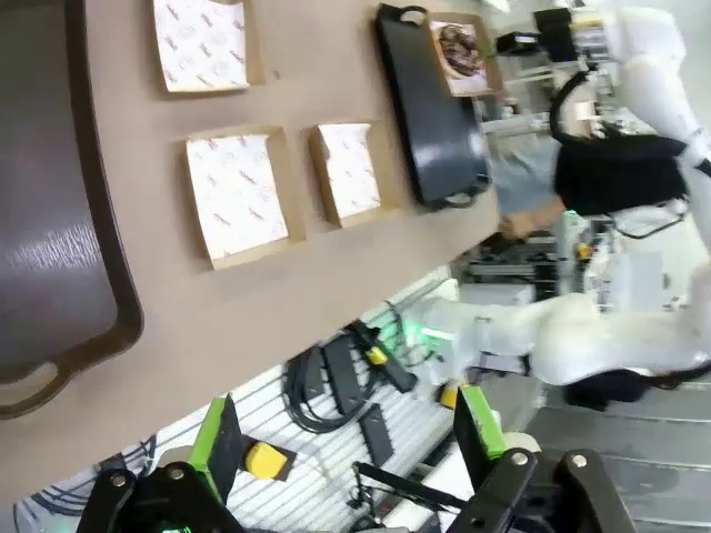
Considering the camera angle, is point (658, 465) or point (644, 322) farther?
point (658, 465)

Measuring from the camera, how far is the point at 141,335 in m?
0.36

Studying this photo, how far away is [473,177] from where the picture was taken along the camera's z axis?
84.7cm

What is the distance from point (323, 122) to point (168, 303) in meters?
0.33

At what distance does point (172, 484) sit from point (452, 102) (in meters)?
0.86

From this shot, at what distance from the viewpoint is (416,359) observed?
893 millimetres

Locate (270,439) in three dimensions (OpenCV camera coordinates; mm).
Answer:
(-145, 289, 644)

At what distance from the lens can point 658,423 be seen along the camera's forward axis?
2.93 meters

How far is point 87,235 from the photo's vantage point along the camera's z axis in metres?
0.32

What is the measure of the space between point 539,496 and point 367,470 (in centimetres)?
65.6

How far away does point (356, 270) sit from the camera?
585 millimetres

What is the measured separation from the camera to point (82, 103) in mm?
295

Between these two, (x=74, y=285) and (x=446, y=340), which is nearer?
(x=74, y=285)

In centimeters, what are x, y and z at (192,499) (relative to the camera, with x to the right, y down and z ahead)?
(-3.9, 5.5, 8.0)

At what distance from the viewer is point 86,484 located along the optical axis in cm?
39.3

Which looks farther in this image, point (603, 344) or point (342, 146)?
point (603, 344)

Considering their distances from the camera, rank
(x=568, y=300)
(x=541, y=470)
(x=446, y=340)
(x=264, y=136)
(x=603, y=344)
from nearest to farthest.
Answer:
(x=541, y=470), (x=264, y=136), (x=603, y=344), (x=568, y=300), (x=446, y=340)

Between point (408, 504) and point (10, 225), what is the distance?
0.96m

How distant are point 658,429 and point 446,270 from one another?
3.60m

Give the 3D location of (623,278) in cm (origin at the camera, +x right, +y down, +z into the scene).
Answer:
(159.8, 3.8, 201.9)

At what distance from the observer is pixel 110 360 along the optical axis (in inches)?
13.34

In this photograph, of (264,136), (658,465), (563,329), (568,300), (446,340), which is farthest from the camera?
(658,465)

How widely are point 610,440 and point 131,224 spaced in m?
4.17
